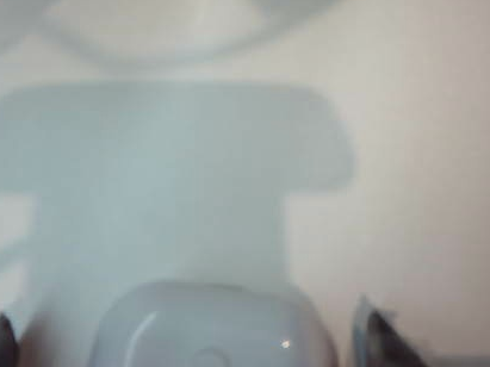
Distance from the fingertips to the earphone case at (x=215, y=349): 1.1 centimetres.
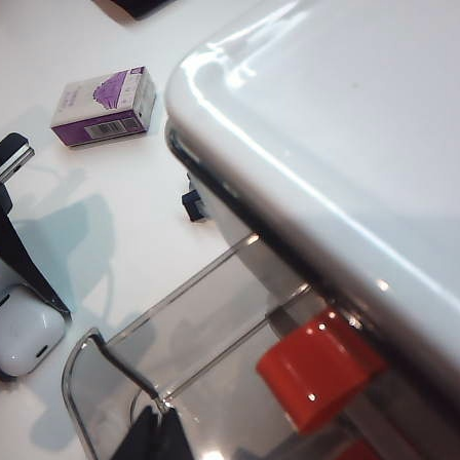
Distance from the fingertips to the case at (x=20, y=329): 19.5 centimetres.
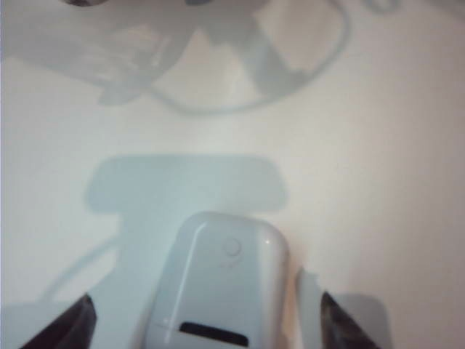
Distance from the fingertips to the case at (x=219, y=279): 1.4 centimetres.
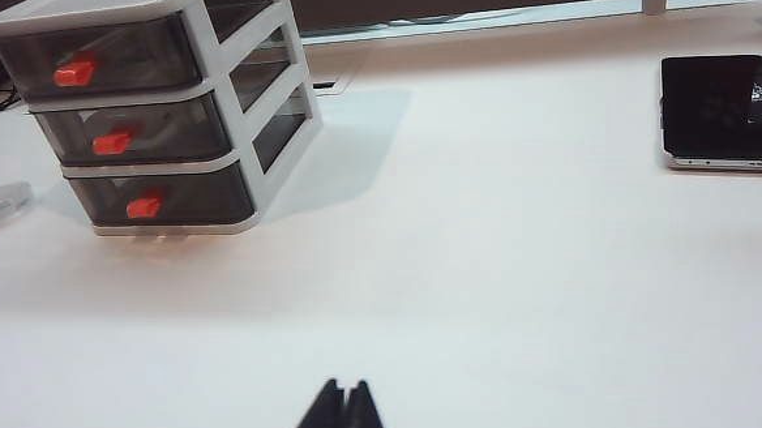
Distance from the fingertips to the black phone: 39.6 centimetres.
